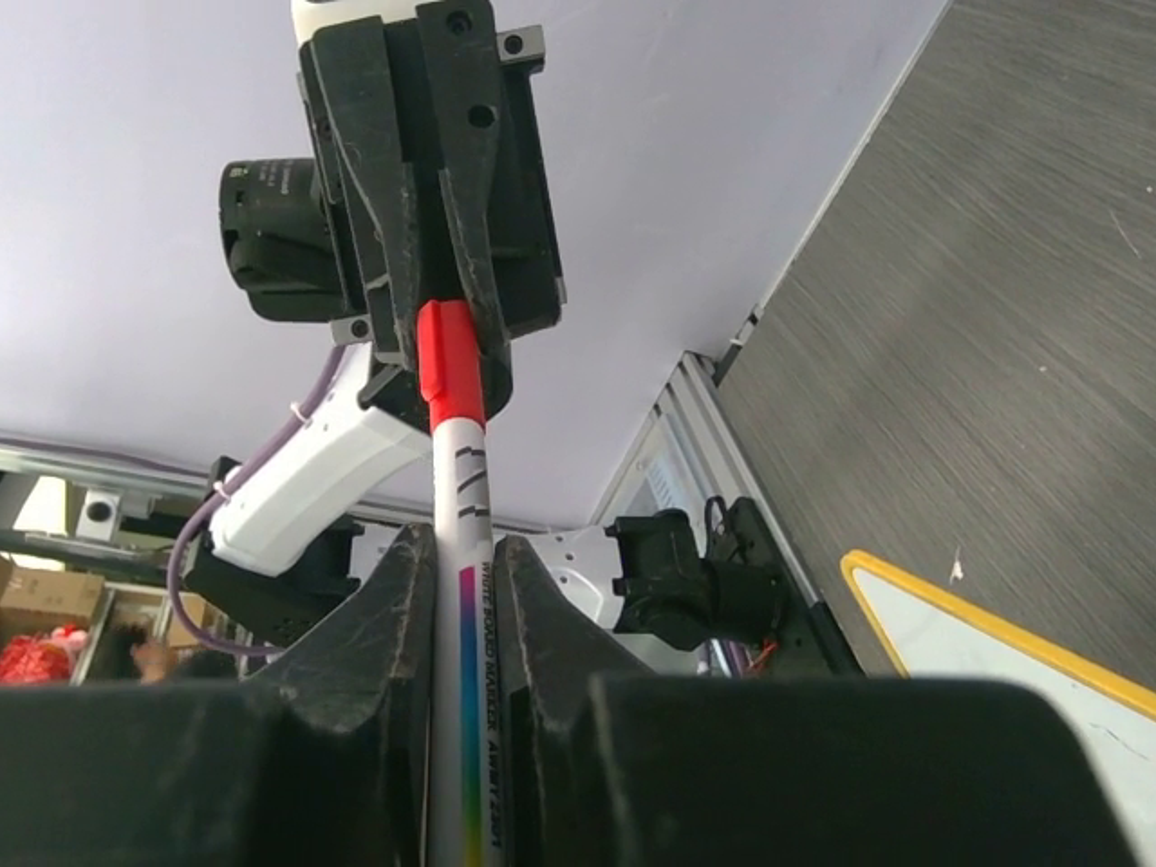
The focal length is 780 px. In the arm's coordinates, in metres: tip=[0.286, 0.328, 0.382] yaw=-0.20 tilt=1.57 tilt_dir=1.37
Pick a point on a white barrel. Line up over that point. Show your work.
White barrel: at (461, 490)
Where the gripper would land: right of the image
Gap right in the image ~ 0.017 m, ignoring height (the point only appears left of the landing spot because of the viewpoint)
Gap up in the image ~ -0.002 m
Image right, in the arm's axes = (cos(yaw), sin(yaw)) = (cos(-0.20), sin(-0.20)) = (0.980, -0.199)
Image up, in the arm's axes = (-sin(yaw), cos(yaw)) = (0.199, 0.980)
Move = gap right * image right + gap up * image up = 0.017 * (0.980, -0.199) + (-0.002) * (0.199, 0.980) = (0.016, -0.005) m
Target = tip + move = (0.286, 0.328) + (0.016, -0.005) = (0.302, 0.323) m
Distance to move = sqrt(0.016**2 + (-0.005)**2) = 0.017 m
Lined up already (within 0.02 m)? 0.017 < 0.02, so yes
